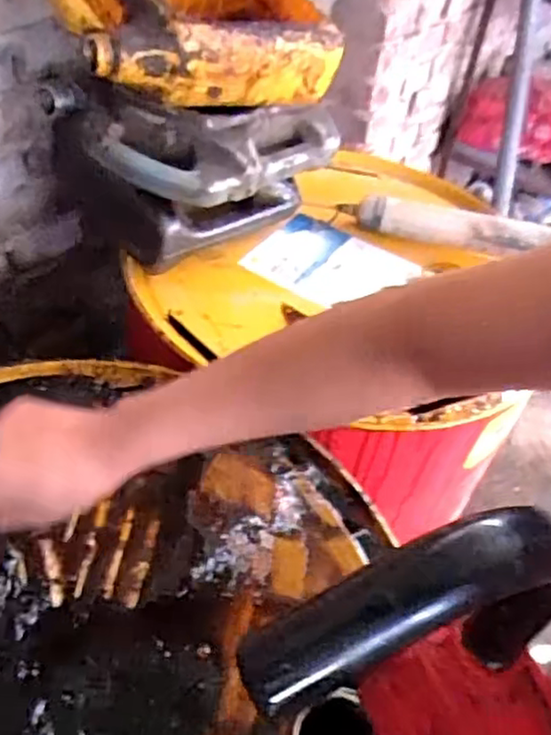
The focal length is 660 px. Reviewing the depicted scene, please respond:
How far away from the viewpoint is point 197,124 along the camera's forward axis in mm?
714

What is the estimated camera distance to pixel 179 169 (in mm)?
691

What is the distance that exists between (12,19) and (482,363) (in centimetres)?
65.1

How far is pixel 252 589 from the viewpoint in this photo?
1.833 feet

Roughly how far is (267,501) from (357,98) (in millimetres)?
910

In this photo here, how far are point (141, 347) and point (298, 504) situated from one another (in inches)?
22.58

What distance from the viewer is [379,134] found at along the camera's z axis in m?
1.33

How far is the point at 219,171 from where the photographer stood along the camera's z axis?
70.8cm

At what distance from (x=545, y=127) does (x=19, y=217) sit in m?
1.46

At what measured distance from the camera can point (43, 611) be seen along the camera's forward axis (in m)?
0.51

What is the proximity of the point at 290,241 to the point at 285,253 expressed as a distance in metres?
0.03

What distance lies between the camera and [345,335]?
41.8 cm

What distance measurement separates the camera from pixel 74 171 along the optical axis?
35.14 inches

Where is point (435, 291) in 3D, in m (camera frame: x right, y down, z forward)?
(0.096, -0.047, 0.399)

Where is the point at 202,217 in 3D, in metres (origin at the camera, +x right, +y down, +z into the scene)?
(-0.089, -0.185, 0.794)

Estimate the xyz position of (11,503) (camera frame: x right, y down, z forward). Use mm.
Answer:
(-167, 84, 420)

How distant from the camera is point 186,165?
2.277 ft

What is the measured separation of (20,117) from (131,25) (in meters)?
0.24
